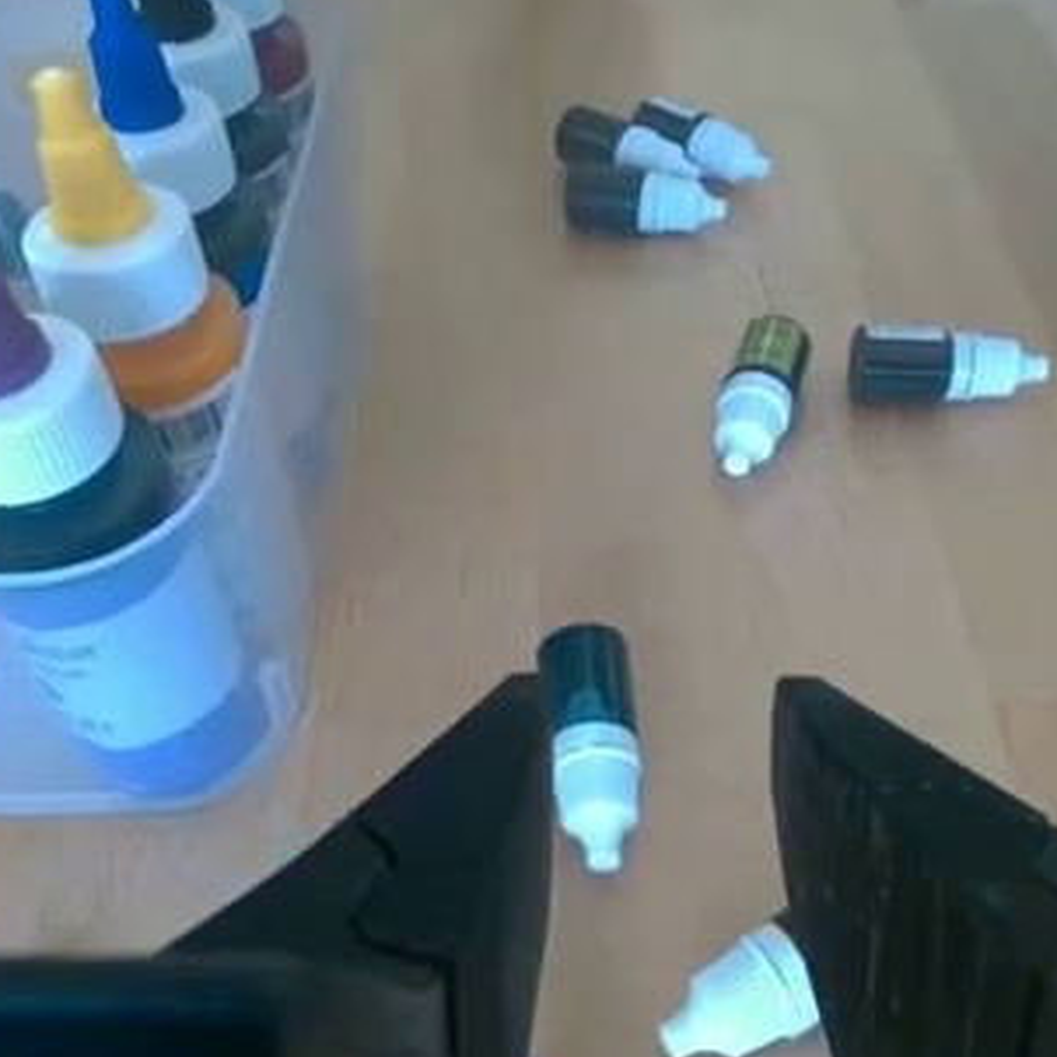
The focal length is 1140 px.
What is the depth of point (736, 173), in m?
0.355
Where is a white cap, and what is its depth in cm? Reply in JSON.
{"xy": [750, 1009], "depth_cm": 18.3}
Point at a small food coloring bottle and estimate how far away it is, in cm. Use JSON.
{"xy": [757, 397], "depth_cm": 27.4}
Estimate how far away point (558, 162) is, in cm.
37.8
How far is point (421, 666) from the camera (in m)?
0.246
